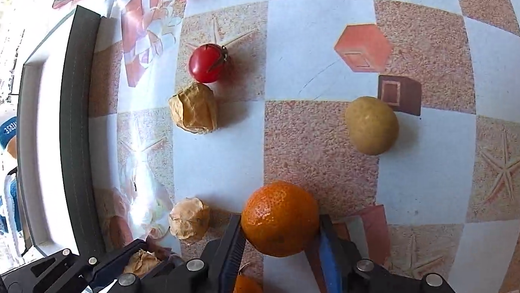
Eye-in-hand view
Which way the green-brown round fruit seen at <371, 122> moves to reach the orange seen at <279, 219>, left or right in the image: left.
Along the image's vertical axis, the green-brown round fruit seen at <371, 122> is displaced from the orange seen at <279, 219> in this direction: up.
